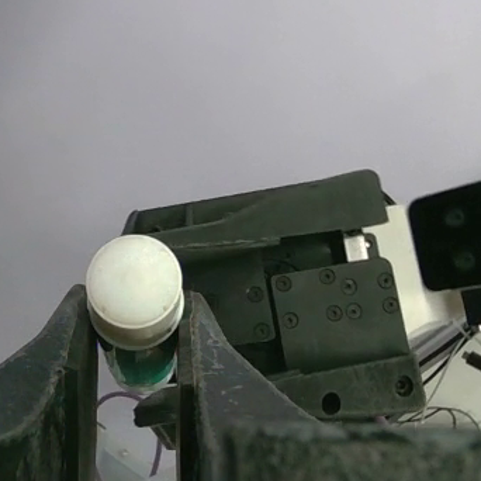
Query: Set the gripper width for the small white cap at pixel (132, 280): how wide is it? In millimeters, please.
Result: 17
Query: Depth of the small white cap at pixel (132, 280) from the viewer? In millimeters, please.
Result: 110
